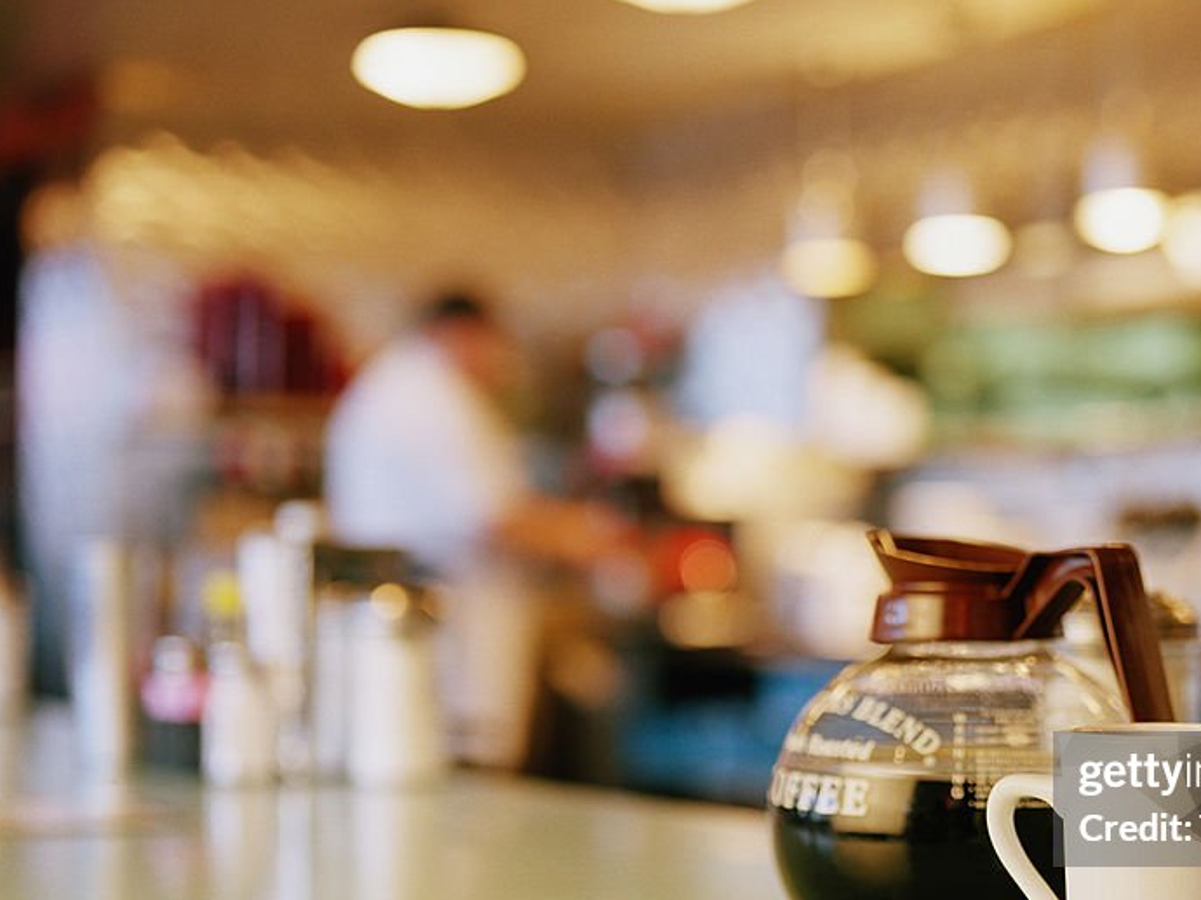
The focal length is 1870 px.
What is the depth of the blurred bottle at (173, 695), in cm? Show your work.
Endpoints: (177, 635), (167, 770)
Real span ≈ 16.4 cm
Span in pixels = √((177 - 167)² + (770 - 635)²) = 135 px
Distance = focal length × real span / span in pixels = 1870 × 16.4 / 135 = 227.2 cm
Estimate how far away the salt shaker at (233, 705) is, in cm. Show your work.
Endpoints: (235, 641), (240, 788)
Real span ≈ 16.4 cm
Span in pixels = √((240 - 235)² + (788 - 641)²) = 147 px
Distance = focal length × real span / span in pixels = 1870 × 16.4 / 147 = 208.6 cm
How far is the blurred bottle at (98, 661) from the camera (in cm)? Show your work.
Endpoints: (104, 538), (103, 782)
Real span ≈ 30.4 cm
Span in pixels = √((104 - 103)² + (782 - 538)²) = 244 px
Distance = focal length × real span / span in pixels = 1870 × 30.4 / 244 = 233.0 cm
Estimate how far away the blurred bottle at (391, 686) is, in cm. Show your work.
Endpoints: (393, 584), (393, 789)
Real span ≈ 23.4 cm
Span in pixels = 789 - 584 = 205 px
Distance = focal length × real span / span in pixels = 1870 × 23.4 / 205 = 213.5 cm
